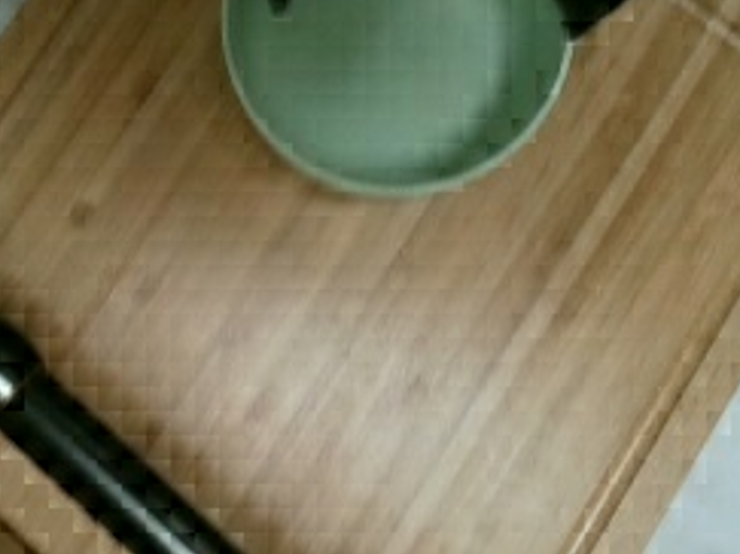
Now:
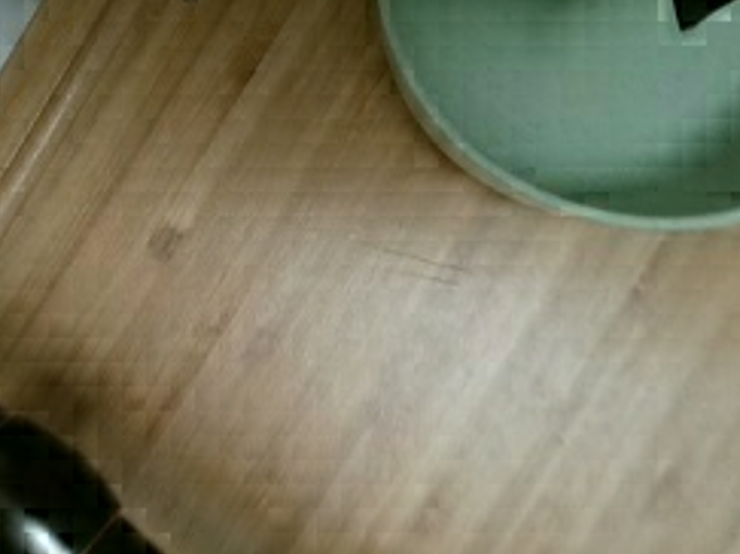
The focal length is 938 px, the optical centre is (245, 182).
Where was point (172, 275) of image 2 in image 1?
[85, 237]
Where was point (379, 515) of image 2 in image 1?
[224, 408]
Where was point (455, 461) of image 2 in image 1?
[277, 368]
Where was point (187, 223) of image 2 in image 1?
[97, 201]
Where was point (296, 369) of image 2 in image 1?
[171, 304]
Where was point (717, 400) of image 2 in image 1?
[451, 327]
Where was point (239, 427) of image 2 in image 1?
[128, 345]
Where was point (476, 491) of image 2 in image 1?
[291, 389]
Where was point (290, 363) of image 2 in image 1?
[167, 300]
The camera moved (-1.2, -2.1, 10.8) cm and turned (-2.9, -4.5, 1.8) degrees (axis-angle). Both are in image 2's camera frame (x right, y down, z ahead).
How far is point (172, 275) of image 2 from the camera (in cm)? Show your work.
In image 1: (85, 237)
Lens distortion: small
Corrected for the turn = (85, 237) rotated by (2.9, 4.5, -1.8) degrees = (161, 193)
Disparity in y = 193 - 275 = -82 px
Pixels from centre = 193 - 182 = 11 px
Depth = (focal length * move down - pixels from centre * move ahead) / disparity = (938 * (-2.1) - 11 * 10.8) / (-82) = (-1969.8 - 118.8) / (-82) = -2088.6 / (-82) = 25.5 cm
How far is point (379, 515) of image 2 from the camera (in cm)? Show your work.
In image 1: (224, 408)
Lens distortion: small
Corrected for the turn = (224, 408) rotated by (2.9, 4.5, -1.8) degrees = (304, 358)
Disparity in y = 358 - 515 = -157 px
Pixels from centre = 358 - 182 = 176 px
Depth = (focal length * move down - pixels from centre * move ahead) / disparity = (938 * (-2.1) - 176 * 10.8) / (-157) = (-1969.8 - 1900.8) / (-157) = -3870.6 / (-157) = 24.7 cm
